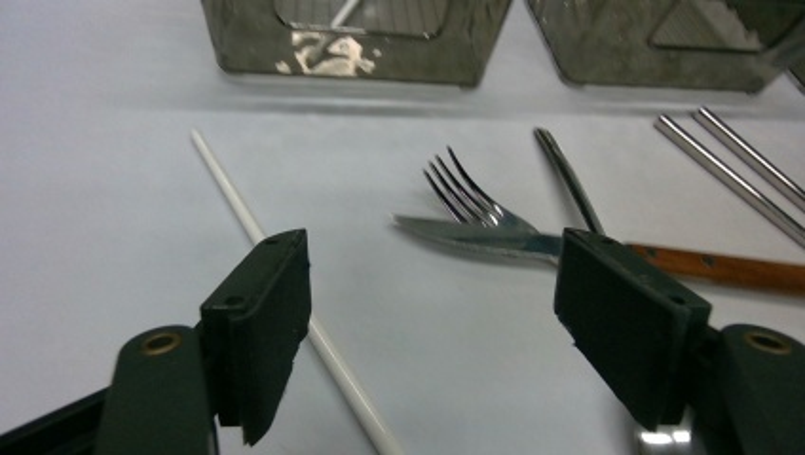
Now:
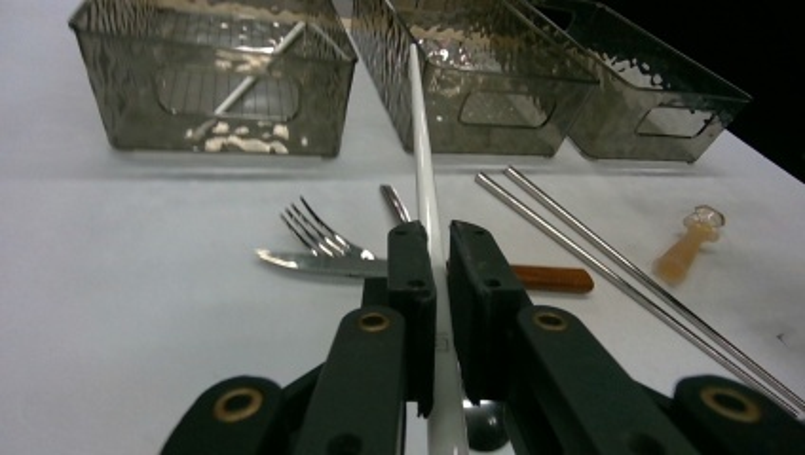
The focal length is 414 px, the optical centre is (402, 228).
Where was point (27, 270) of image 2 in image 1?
[143, 223]
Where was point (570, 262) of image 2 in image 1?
[789, 252]
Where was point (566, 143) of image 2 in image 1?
[782, 75]
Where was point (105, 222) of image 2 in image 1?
[219, 166]
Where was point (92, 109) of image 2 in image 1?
[196, 18]
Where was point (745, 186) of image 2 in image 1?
out of view
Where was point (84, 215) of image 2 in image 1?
[196, 155]
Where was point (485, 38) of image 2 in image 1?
out of view
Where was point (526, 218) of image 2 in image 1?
[726, 184]
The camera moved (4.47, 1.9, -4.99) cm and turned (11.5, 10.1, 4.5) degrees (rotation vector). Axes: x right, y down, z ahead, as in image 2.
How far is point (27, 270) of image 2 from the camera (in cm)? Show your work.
Same point in image 1: (143, 223)
Lens distortion: small
Corrected for the turn = (143, 223) rotated by (-11.5, -10.1, -4.5) degrees = (23, 340)
Disparity in y = 340 - 270 = 70 px
Pixels from centre = 340 - 228 = 112 px
Depth = (focal length * move down - pixels from centre * move ahead) / disparity = (414 * 1.9 - 112 * (-4.99)) / 70 = (786.6 - (-558.88)) / 70 = 1345.48 / 70 = 19.2 cm
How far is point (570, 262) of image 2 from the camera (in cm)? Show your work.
Same point in image 1: (789, 252)
Lens distortion: small
Corrected for the turn = (789, 252) rotated by (-11.5, -10.1, -4.5) degrees = (681, 304)
Disparity in x = 681 - 570 = 111 px
Pixels from centre = 681 - 402 = 279 px
Depth = (focal length * move right - pixels from centre * move ahead) / disparity = (414 * 4.47 - 279 * (-4.99)) / 111 = (1850.58 - (-1392.21)) / 111 = 3242.79 / 111 = 29.2 cm
